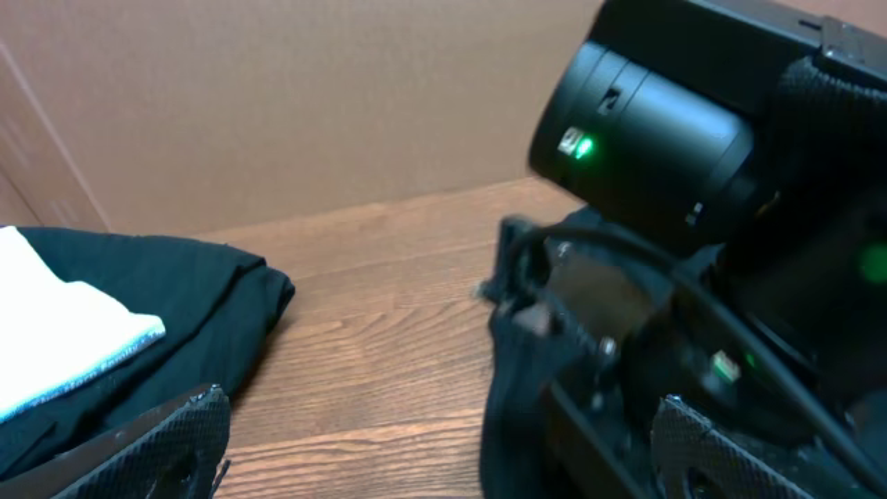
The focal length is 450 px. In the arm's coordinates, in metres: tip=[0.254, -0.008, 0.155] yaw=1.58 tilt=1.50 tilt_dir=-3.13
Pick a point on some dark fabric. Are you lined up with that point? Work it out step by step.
Dark fabric: pixel (519, 477)
Spot straight below the gripper: below the image
Gap right in the image ~ 0.021 m
Gap up in the image ~ 0.085 m
Image right, in the arm's axes = (cos(yaw), sin(yaw)) = (cos(1.58), sin(1.58)) = (-0.009, 1.000)
Image up, in the arm's axes = (-sin(yaw), cos(yaw)) = (-1.000, -0.009)
Move = gap right * image right + gap up * image up = 0.021 * (-0.009, 1.000) + 0.085 * (-1.000, -0.009) = (-0.085, 0.020) m
New position = tip + move = (0.254, -0.008) + (-0.085, 0.020) = (0.169, 0.012) m
Distance to move = sqrt((-0.085)**2 + 0.020**2) = 0.087 m
Lined up (within 0.02 m)? 0.087 >= 0.02, so no
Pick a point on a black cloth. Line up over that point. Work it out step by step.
Black cloth: pixel (198, 283)
Spot straight below the gripper: below the image
Gap right in the image ~ -0.205 m
Gap up in the image ~ 0.223 m
Image right, in the arm's axes = (cos(yaw), sin(yaw)) = (cos(1.58), sin(1.58)) = (-0.009, 1.000)
Image up, in the arm's axes = (-sin(yaw), cos(yaw)) = (-1.000, -0.009)
Move = gap right * image right + gap up * image up = -0.205 * (-0.009, 1.000) + 0.223 * (-1.000, -0.009) = (-0.221, -0.207) m
New position = tip + move = (0.254, -0.008) + (-0.221, -0.207) = (0.033, -0.215) m
Distance to move = sqrt((-0.221)**2 + (-0.207)**2) = 0.303 m
Lined up before the move (within 0.02 m)? 0.303 >= 0.02, so no
